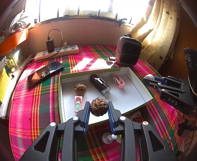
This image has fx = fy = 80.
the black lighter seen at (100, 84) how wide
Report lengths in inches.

1.2 in

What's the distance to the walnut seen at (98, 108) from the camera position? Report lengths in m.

0.104 m

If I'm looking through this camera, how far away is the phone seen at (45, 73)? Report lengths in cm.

22.8 cm

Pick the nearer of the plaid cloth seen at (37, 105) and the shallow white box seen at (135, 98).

the plaid cloth

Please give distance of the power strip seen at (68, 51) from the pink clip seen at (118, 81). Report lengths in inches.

11.5 in

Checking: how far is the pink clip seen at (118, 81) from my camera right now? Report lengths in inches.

9.1 in

